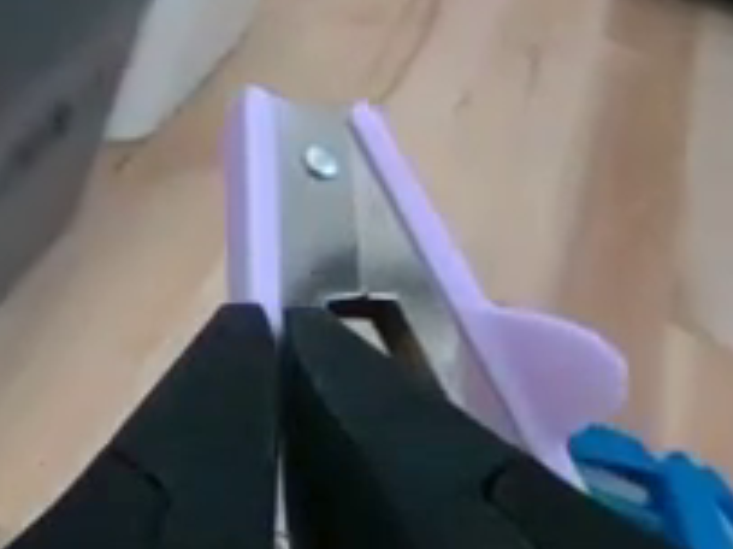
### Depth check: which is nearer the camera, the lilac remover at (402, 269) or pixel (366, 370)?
Pixel (366, 370).

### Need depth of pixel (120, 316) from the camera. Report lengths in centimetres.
Roughly 31.2 cm.

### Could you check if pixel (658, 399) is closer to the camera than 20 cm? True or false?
False.

